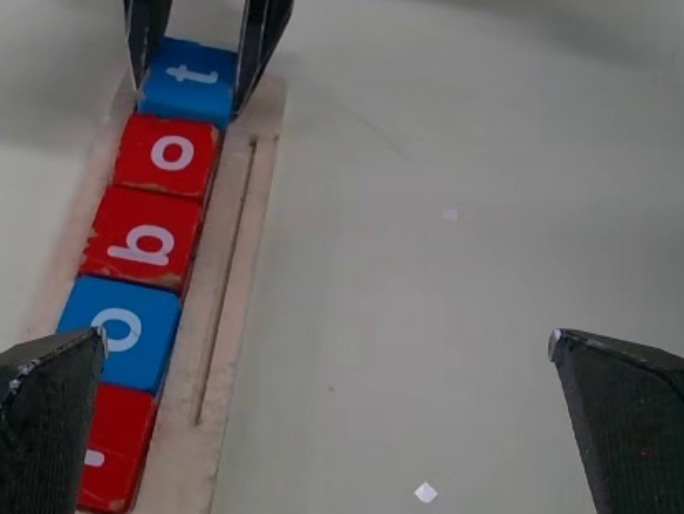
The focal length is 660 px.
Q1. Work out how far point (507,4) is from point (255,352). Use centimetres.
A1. approx. 19.9 cm

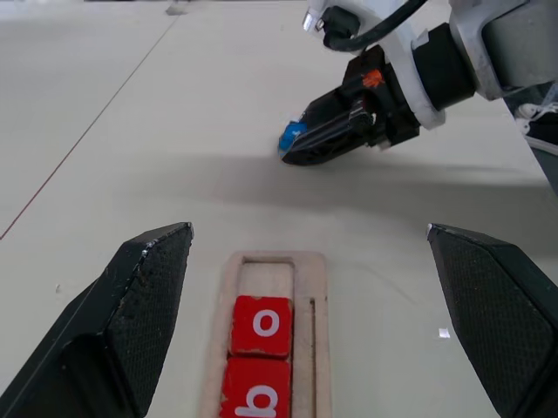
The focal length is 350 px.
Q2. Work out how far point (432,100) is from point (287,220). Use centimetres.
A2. approx. 11.8 cm

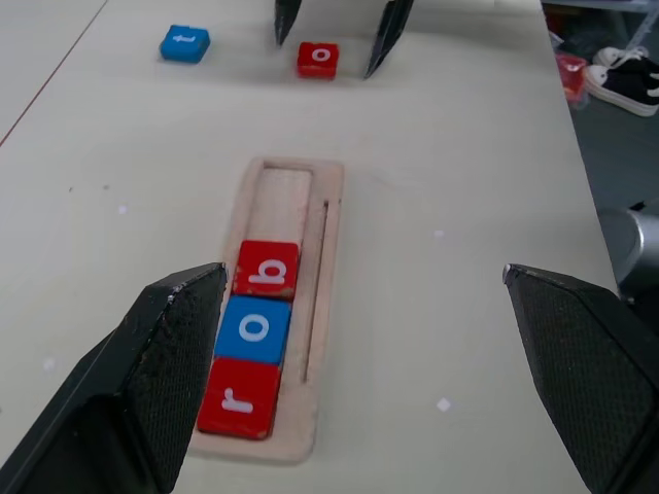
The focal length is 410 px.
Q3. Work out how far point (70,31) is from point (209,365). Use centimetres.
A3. approx. 35.8 cm

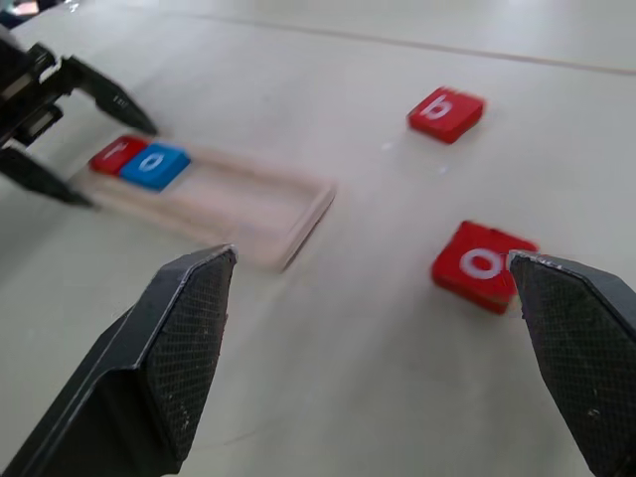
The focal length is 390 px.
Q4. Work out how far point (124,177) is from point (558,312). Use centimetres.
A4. approx. 23.5 cm

